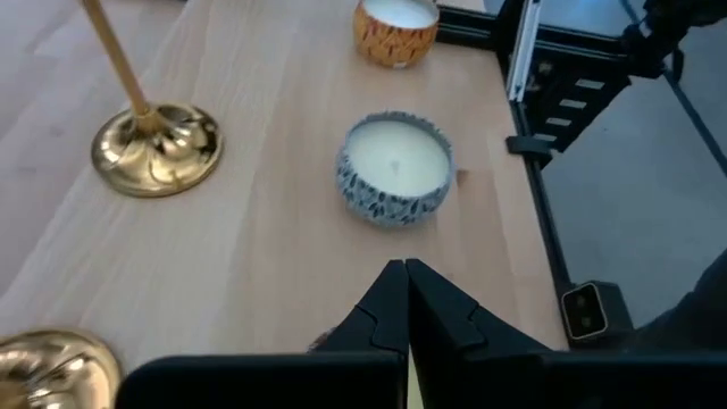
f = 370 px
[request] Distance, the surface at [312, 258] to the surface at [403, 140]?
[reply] Best guess: 81 mm.
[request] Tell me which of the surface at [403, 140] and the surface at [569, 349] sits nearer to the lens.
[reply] The surface at [403, 140] is nearer.
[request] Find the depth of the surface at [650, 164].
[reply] The camera is 1762 mm from the surface at [650, 164].
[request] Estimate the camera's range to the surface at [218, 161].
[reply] 211 mm or so.
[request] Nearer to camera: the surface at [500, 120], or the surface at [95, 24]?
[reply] Pretty sure it's the surface at [95, 24].
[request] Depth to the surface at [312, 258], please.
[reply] It's about 188 mm away.
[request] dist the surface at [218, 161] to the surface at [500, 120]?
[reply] Somewhere around 397 mm.
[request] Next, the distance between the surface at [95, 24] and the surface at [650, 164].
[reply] roughly 2199 mm
